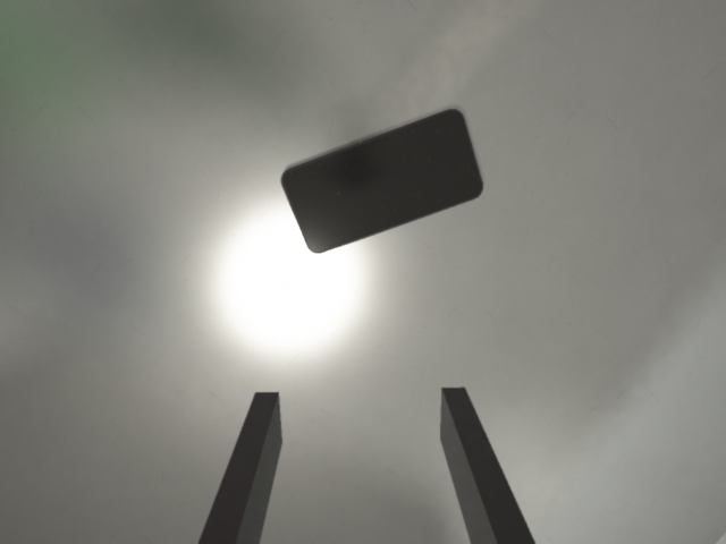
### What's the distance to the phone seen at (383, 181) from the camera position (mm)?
403 mm.

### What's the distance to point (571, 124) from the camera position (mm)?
401 mm.

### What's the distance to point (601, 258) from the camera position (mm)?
435 mm.

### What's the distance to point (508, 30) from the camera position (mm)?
380 mm.

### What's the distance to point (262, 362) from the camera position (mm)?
457 mm.

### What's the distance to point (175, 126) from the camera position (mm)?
395 mm.

